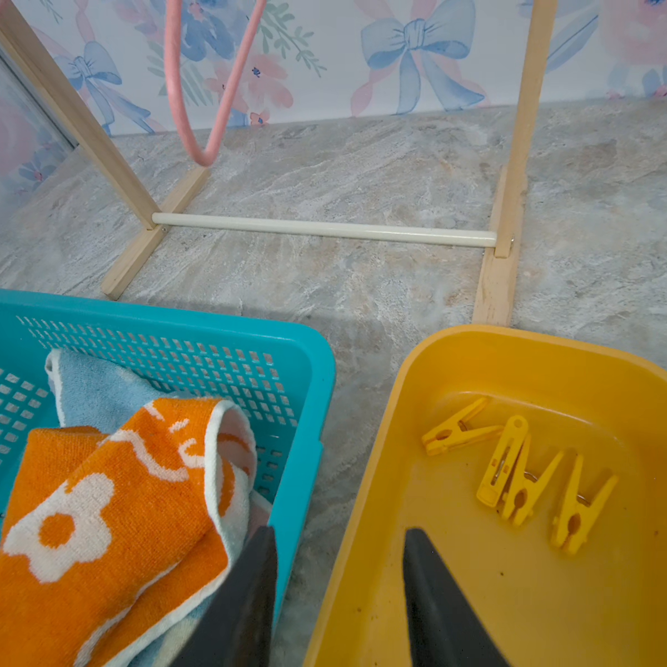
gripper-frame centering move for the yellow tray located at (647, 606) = 16.0cm to the right; 12.4cm down
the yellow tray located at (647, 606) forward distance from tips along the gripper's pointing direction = 5.7cm
